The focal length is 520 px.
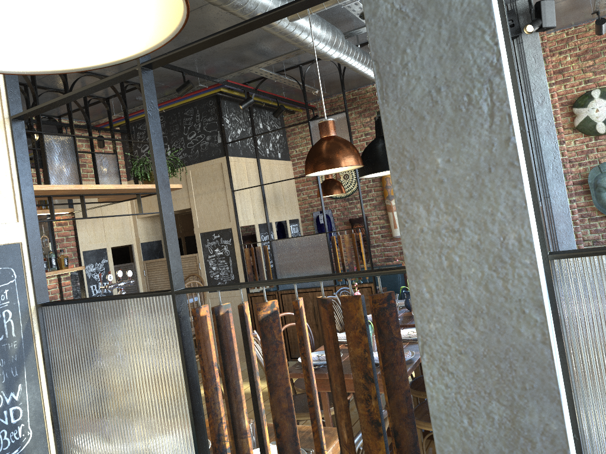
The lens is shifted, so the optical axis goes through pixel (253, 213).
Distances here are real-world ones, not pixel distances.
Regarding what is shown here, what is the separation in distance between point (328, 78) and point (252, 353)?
18.7 ft

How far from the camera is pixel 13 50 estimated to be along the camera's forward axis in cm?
79

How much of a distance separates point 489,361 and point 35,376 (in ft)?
4.81

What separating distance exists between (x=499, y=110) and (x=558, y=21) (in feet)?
19.6

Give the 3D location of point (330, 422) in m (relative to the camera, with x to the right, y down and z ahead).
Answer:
(0.44, 1.19, 2.98)

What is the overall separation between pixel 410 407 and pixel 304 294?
4771 millimetres

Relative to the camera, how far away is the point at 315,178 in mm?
7709

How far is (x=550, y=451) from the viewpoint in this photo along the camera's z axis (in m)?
0.90

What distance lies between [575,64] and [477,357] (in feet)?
20.7

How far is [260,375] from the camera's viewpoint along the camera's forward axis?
5669 mm

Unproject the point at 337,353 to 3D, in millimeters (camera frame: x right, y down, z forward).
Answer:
(202, 335, 1244)

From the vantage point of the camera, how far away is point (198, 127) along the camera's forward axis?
21.6ft

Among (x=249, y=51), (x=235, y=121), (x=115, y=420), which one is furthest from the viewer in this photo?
(x=235, y=121)

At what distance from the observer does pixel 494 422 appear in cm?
95

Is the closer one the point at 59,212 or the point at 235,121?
the point at 59,212

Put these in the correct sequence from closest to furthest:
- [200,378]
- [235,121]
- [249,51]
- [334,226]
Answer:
1. [249,51]
2. [200,378]
3. [235,121]
4. [334,226]

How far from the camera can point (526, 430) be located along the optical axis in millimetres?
921

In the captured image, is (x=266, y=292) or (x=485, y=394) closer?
(x=485, y=394)

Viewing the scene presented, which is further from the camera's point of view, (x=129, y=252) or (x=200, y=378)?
(x=129, y=252)

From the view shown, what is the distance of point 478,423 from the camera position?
0.96 metres

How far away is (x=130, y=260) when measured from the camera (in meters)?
7.09

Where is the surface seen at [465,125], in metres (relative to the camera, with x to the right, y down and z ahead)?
(0.38, -0.16, 0.95)

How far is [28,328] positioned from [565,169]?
19.3ft
